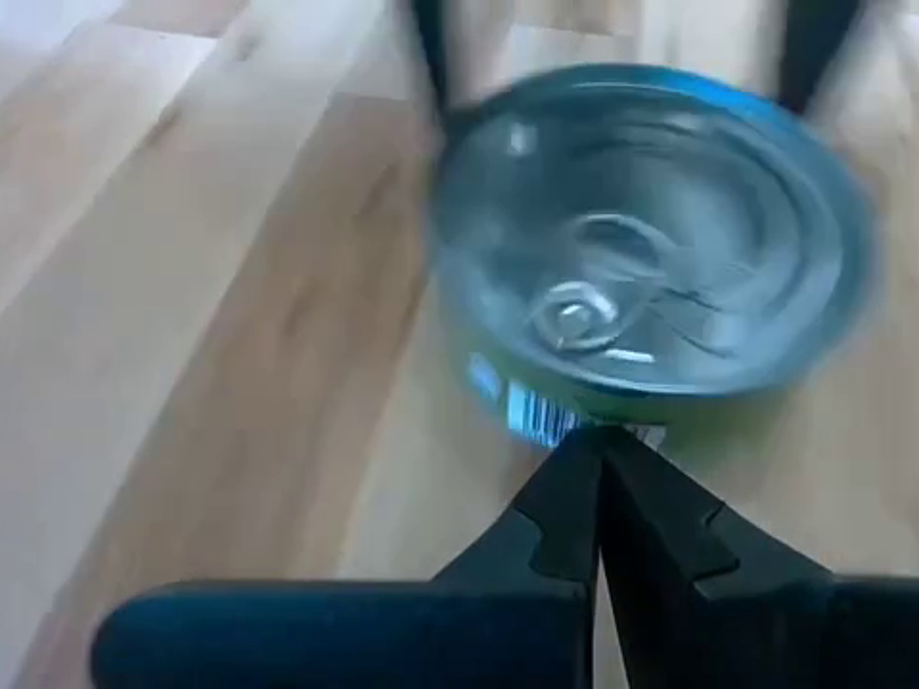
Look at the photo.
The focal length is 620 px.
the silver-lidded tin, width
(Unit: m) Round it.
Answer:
approximately 0.08 m
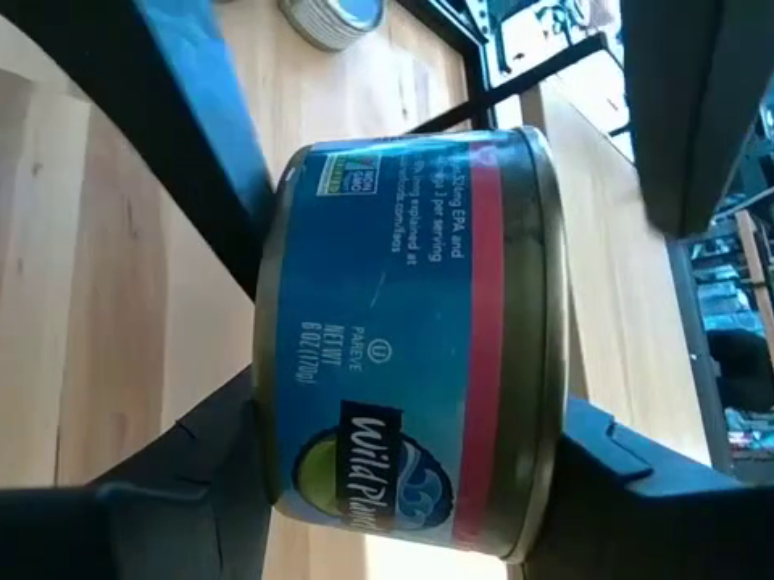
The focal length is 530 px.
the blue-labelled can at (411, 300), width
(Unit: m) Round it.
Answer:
approximately 0.04 m
